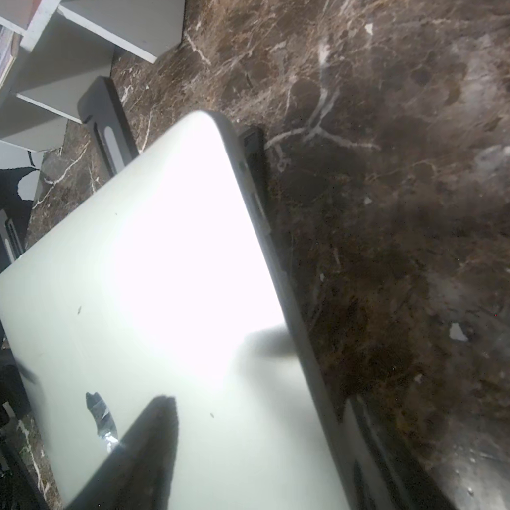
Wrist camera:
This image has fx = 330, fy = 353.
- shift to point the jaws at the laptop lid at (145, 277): left by 4.5cm / up by 0.9cm
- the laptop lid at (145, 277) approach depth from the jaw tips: 4.7cm
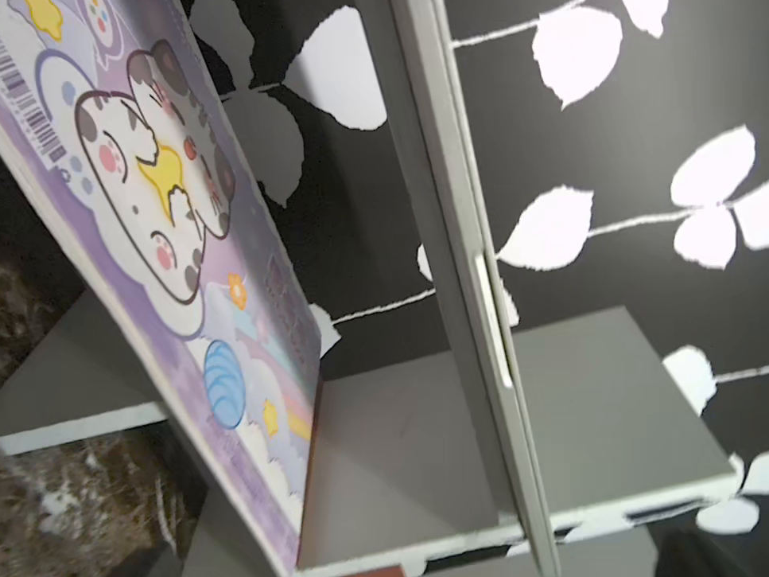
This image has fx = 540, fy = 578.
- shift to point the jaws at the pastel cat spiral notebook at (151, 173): left by 11.2cm / up by 1.5cm
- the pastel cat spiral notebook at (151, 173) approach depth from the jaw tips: 16.7cm
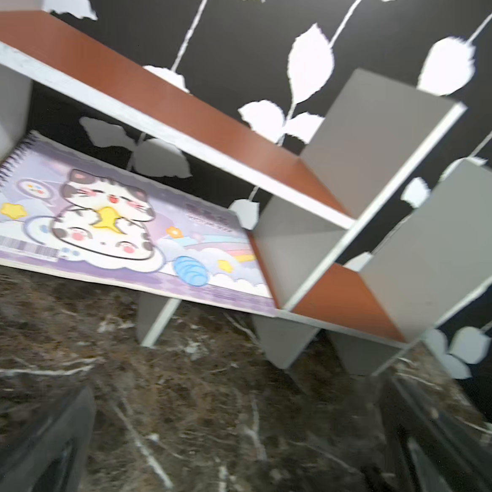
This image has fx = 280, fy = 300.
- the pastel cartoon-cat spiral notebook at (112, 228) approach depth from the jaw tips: 18.9cm
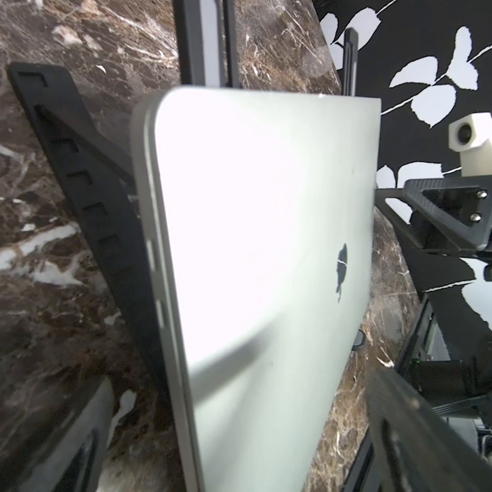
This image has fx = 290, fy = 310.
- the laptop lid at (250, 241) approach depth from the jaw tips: 1.9cm
